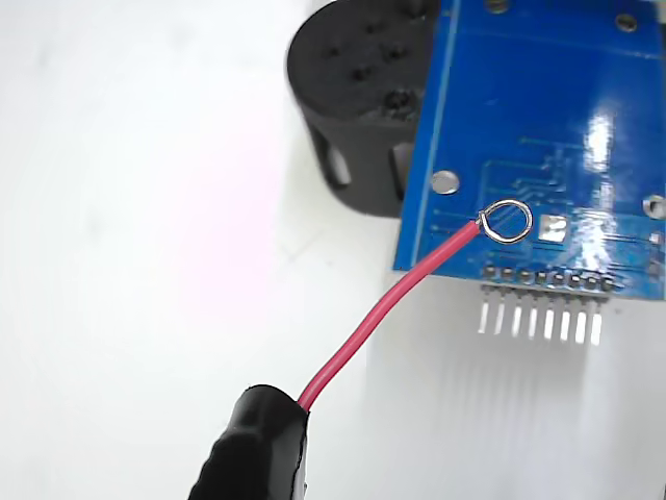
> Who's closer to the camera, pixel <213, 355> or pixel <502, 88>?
Pixel <502, 88>
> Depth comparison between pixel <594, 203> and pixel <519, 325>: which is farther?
Pixel <519, 325>
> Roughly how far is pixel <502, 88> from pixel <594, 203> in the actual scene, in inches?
Around 2.0 inches
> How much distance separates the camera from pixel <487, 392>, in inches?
Around 10.4 inches
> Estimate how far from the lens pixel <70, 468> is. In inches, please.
Around 10.8 inches
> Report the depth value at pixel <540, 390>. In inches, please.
Around 10.3 inches
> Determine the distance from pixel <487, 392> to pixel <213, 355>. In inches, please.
Around 4.3 inches
